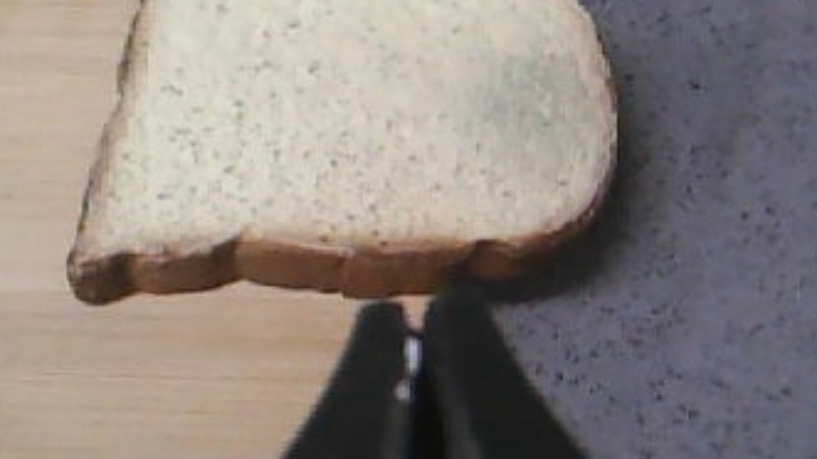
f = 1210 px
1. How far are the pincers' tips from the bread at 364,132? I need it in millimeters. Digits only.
207
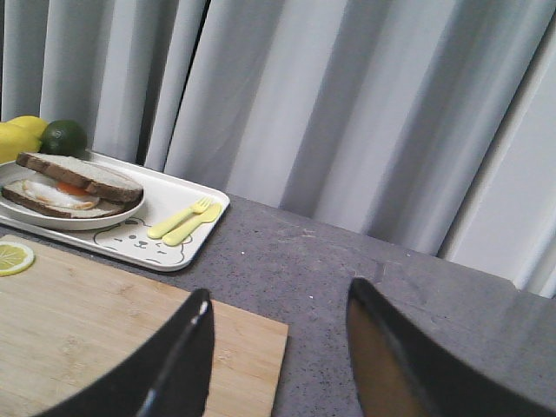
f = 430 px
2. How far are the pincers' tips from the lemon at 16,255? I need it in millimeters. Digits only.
419
